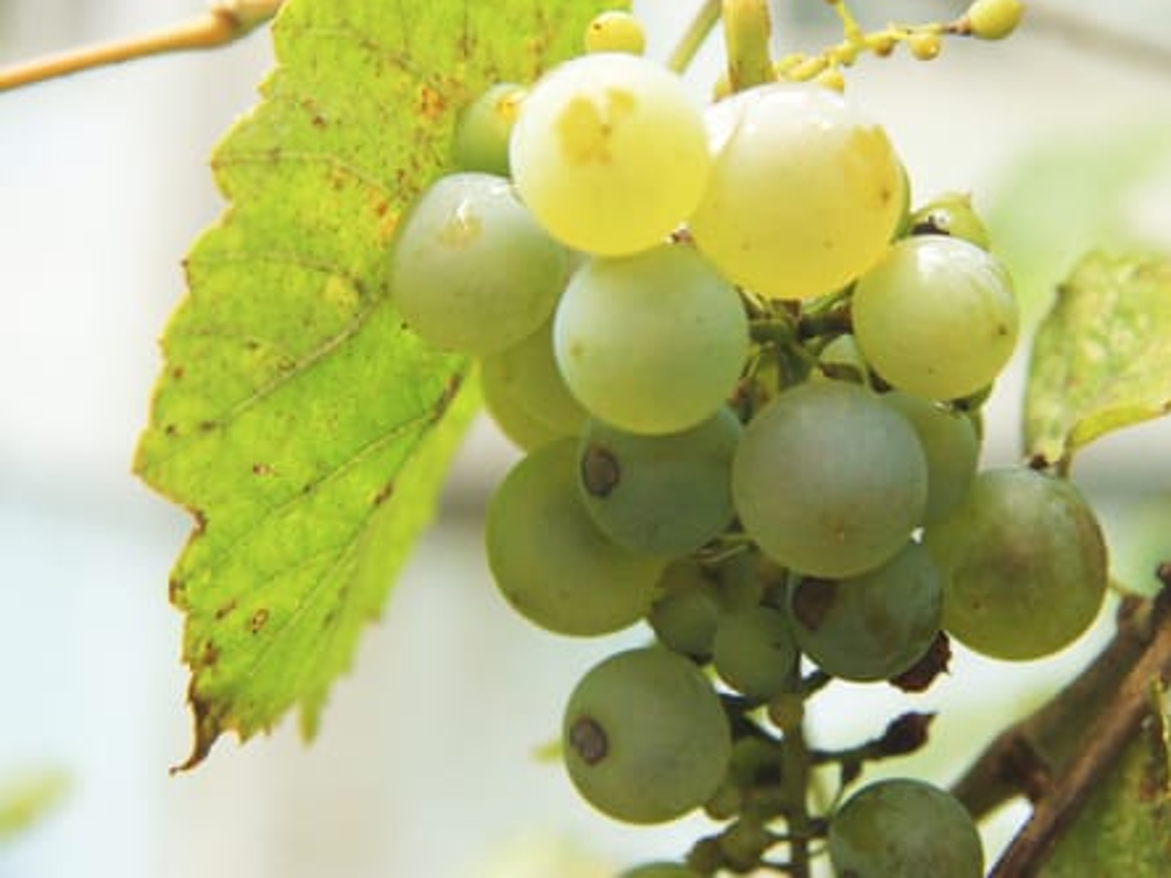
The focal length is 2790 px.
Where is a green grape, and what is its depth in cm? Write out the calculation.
Pixel: (797, 191)
Opposite edges: (795, 296), (797, 85)
Span in pixels = sqrt((797 - 795)^2 + (296 - 85)^2) = 211 px
Real span ≈ 1.6 cm
Distance from the camera = focal length * real span / span in pixels = 2790 * 1.6 / 211 = 21.2 cm
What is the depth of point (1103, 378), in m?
0.26
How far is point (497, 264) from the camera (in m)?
0.22
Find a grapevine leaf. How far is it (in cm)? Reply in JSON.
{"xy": [1127, 351], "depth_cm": 26.6}
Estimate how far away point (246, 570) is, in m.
0.24
